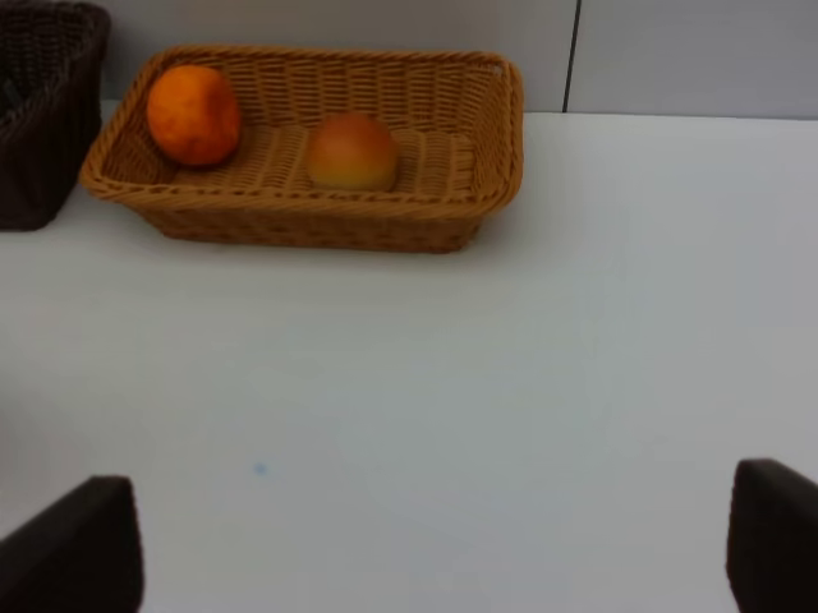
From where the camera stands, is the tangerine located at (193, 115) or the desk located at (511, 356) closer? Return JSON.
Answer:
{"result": "desk"}
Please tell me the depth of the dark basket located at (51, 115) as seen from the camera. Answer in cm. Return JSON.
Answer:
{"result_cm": 53.0}
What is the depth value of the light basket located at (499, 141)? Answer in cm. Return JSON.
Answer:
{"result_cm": 54.8}
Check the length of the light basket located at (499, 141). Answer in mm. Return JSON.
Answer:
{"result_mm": 294}
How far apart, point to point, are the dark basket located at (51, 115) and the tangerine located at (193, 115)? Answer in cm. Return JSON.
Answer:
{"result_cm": 9.4}
